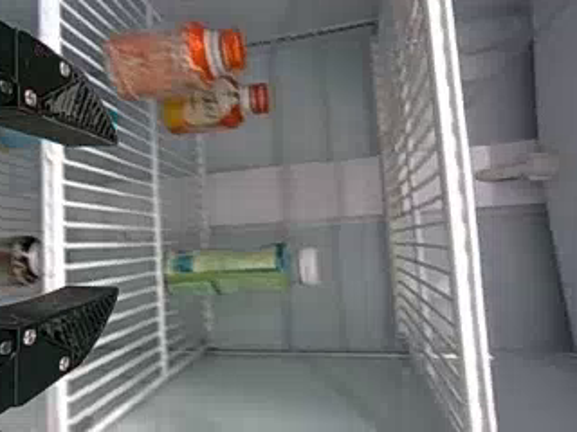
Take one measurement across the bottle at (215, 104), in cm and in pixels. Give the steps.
Physical size ≈ 12.9 cm
Edges: (163, 112), (267, 97)
Size in pixels = √((267 - 163)² + (112 - 97)²) = 105 px
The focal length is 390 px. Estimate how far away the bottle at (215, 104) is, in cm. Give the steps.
Depth = focal length × physical size / size in pixels = 390 × 12.9 / 105 = 47.9 cm
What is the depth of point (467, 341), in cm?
21.7
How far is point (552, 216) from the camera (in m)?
0.487
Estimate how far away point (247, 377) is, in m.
0.467
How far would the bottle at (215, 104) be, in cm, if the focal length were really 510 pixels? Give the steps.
Depth = focal length × physical size / size in pixels = 510 × 12.9 / 105 = 62.7 cm
